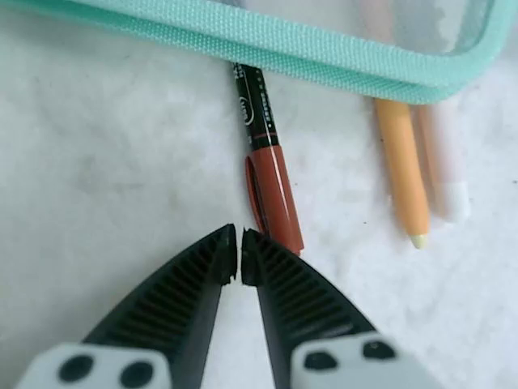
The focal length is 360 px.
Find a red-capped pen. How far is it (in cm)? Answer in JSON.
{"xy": [267, 173], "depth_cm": 16.2}
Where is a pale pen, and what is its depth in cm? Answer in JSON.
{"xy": [447, 173], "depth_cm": 18.2}
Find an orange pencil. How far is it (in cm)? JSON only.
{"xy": [400, 170], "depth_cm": 17.8}
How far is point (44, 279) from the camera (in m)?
0.151
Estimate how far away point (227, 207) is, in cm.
16.8
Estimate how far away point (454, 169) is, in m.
0.181
